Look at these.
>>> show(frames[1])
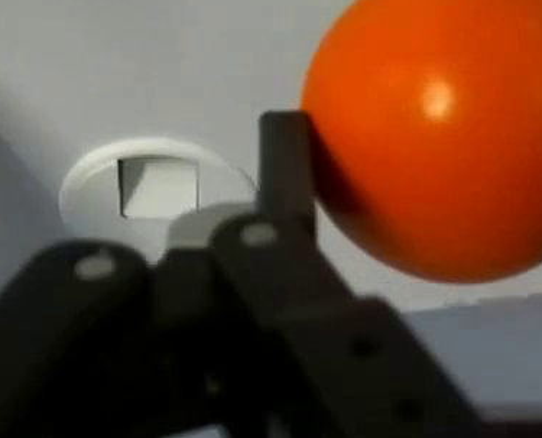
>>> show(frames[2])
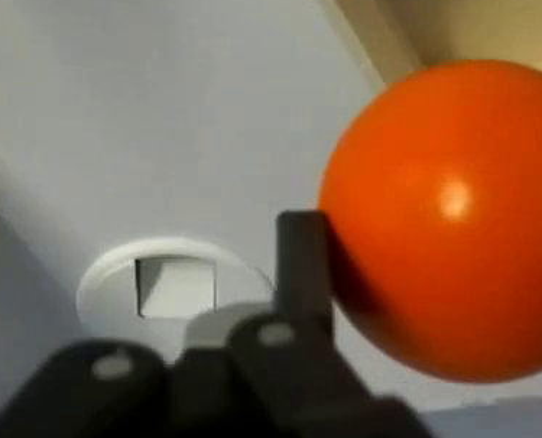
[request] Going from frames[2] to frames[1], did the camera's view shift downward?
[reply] Yes
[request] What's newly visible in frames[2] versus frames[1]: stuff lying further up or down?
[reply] Up
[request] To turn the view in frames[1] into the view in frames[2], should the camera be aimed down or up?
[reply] Up
